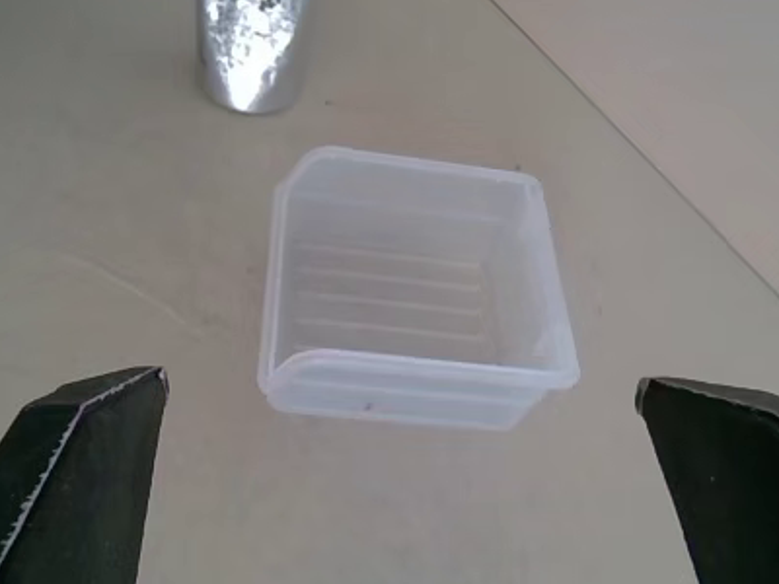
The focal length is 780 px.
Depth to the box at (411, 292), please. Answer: 31.9 cm
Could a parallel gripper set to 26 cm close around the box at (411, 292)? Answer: Yes
